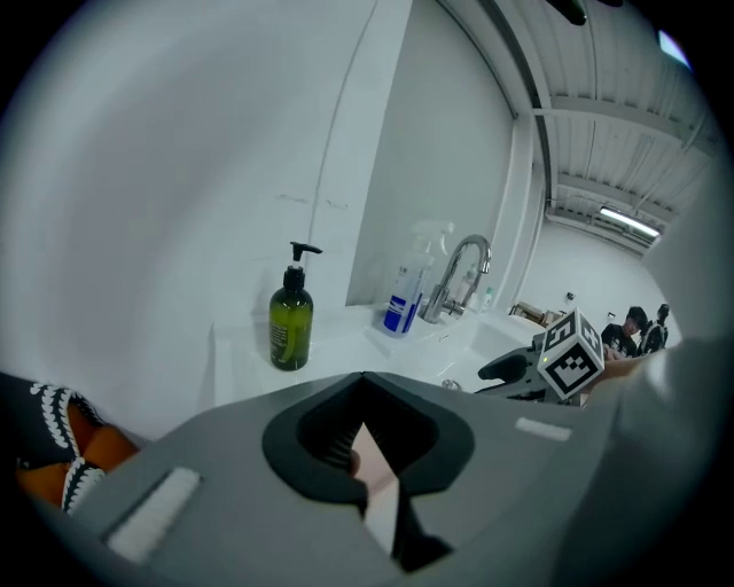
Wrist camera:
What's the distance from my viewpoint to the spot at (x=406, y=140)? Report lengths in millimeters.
475 millimeters
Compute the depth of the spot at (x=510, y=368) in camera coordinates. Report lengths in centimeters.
22.6 centimeters
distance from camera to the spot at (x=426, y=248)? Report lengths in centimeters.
31.0 centimeters
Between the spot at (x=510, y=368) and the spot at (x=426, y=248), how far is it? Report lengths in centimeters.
26.4 centimeters
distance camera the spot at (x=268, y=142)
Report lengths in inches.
7.0 inches
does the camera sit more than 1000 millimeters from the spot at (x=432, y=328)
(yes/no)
no
